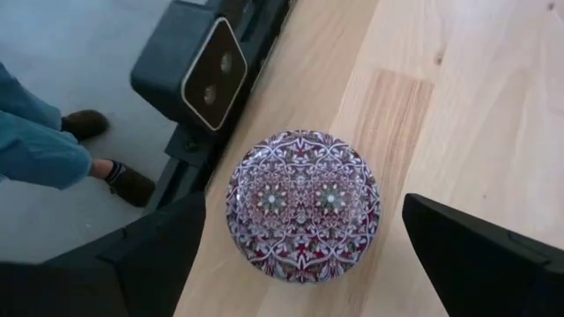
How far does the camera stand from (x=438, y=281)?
8.7cm

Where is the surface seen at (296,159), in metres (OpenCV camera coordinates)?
(0.006, 0.001, 0.115)

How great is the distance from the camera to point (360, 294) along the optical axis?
13.9cm

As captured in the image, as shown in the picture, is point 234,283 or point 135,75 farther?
point 234,283

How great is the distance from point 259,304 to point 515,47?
20.2cm

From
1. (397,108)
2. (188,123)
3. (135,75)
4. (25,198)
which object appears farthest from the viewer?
(25,198)

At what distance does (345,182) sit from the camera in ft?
0.37

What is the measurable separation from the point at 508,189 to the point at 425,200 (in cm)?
8.2

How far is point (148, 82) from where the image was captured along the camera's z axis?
114 millimetres

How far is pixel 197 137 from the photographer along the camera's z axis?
15.9cm

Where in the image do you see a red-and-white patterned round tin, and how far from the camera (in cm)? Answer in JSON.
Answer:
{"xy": [302, 204], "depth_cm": 11.0}

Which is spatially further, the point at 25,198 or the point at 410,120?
the point at 25,198

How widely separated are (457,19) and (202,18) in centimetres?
15.2

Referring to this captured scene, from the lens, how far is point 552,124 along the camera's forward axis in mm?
152

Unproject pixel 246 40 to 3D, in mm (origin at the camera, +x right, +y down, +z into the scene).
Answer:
(-21, -72, 176)

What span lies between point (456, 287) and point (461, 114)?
0.11 meters

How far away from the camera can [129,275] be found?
0.06 m

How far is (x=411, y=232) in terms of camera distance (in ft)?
0.33
